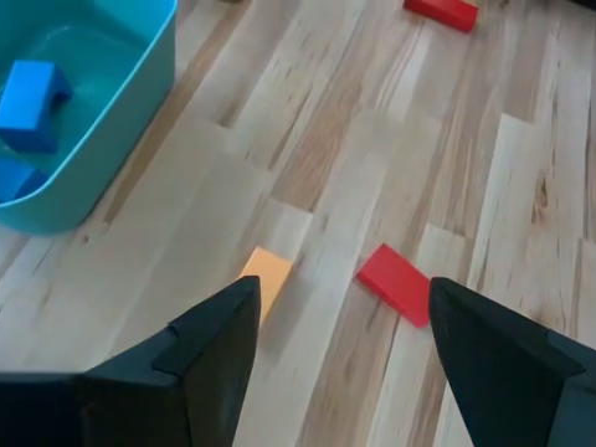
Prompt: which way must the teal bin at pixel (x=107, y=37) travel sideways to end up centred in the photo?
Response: right

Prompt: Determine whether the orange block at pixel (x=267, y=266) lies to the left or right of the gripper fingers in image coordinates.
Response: left

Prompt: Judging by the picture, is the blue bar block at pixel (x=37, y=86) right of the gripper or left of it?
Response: left

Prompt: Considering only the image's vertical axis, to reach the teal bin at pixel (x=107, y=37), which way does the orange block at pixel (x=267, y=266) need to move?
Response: up

